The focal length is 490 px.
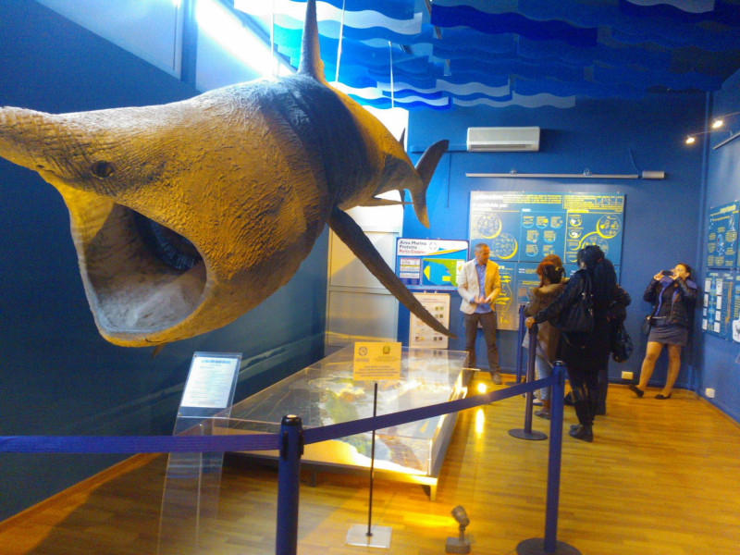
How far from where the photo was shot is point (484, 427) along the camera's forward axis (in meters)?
4.87

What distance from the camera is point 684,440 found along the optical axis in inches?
186

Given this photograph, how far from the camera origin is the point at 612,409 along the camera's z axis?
18.7ft

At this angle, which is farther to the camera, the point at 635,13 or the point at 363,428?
the point at 635,13

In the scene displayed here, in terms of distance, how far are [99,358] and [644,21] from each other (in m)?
4.95

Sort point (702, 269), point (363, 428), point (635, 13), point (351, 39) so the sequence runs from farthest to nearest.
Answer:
point (702, 269), point (351, 39), point (635, 13), point (363, 428)

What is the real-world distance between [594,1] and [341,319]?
16.8 ft

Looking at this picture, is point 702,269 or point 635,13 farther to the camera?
point 702,269

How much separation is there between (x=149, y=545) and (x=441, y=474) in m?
2.08

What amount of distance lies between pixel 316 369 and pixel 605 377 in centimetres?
296

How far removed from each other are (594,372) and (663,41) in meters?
3.06

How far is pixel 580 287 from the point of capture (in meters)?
4.27

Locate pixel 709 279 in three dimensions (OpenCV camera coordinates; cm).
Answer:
(416, 3, 605)

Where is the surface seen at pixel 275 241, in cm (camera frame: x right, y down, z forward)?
(-16, -6, 83)

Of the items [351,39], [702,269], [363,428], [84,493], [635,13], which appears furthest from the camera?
[702,269]

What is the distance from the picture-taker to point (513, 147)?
276 inches

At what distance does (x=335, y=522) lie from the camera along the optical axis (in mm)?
3008

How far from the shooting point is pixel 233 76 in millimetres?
4844

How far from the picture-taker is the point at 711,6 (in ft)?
12.0

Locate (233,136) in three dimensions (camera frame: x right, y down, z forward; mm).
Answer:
(-227, -235, 823)

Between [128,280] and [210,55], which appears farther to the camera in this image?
[210,55]

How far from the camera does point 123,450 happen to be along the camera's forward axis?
134cm

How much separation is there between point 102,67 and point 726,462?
18.7 feet
